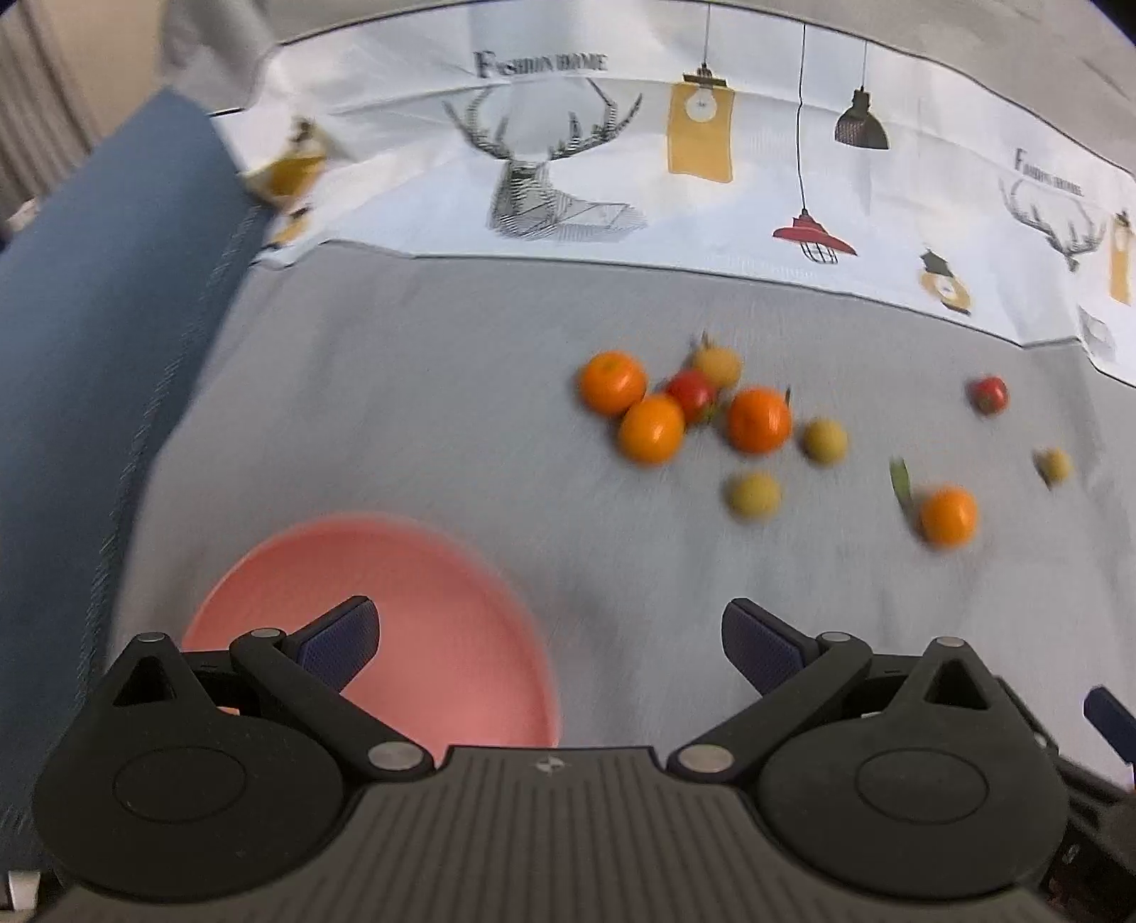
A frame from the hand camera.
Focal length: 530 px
> Which one's nearer, the pink plate at pixel (459, 668) or the small orange at pixel (613, 379)?
[A] the pink plate
[B] the small orange
[A] the pink plate
> Let me know whether the small orange at pixel (613, 379) exceeds 7.6 centimetres in width.
[A] Yes
[B] No
[B] No
> How far away from the viewer does the red tomato at pixel (692, 389) sit?
[A] 51.7 centimetres
[B] 30.4 centimetres
[C] 17.9 centimetres
[B] 30.4 centimetres
> In this picture, how far from the camera is the leaf at pixel (901, 482)?
[A] 79.3 centimetres
[B] 56.6 centimetres
[C] 28.8 centimetres
[D] 40.4 centimetres
[C] 28.8 centimetres
